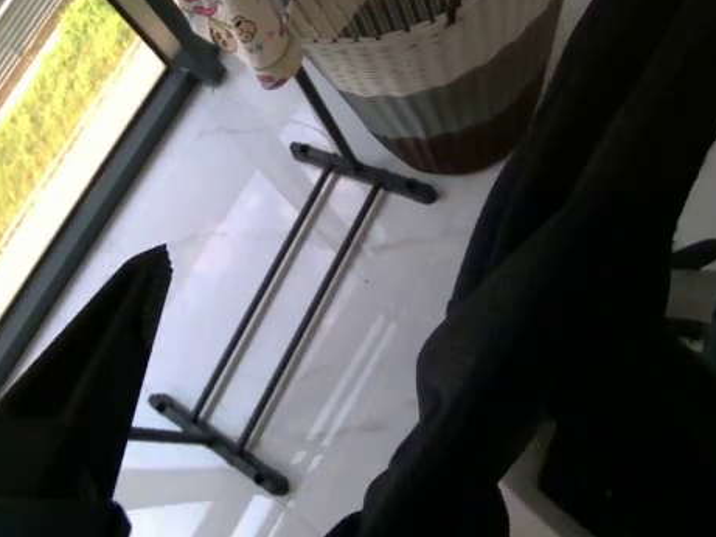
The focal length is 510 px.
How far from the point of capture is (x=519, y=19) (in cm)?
74.6

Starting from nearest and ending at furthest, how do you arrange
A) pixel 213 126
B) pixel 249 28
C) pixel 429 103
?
pixel 249 28
pixel 429 103
pixel 213 126

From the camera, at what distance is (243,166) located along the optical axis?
114.7 cm

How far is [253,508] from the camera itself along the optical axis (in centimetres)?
88.0

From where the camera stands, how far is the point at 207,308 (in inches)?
41.33

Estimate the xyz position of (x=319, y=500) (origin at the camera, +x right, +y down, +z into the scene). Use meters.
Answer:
(-0.067, 0.400, 0.866)

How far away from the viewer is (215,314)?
1039mm

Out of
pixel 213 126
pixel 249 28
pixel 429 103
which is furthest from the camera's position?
pixel 213 126

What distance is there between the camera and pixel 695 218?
3.015 ft

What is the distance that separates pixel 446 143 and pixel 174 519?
2.797ft

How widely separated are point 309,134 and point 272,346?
1.570ft

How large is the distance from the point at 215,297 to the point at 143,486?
393mm

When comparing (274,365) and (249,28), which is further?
(274,365)

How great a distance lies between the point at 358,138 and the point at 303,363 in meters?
0.49

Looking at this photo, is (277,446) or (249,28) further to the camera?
(277,446)

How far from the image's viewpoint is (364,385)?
0.92 m

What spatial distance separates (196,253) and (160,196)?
194mm

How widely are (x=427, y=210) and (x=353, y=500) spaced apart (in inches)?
21.95

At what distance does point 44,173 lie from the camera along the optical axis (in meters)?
3.74

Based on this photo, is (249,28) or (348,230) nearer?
(249,28)

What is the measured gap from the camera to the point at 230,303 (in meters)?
1.04

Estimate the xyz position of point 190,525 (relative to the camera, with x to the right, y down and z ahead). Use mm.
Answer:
(-304, 468, 893)

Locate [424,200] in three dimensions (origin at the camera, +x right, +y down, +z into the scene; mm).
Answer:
(131, -135, 1033)
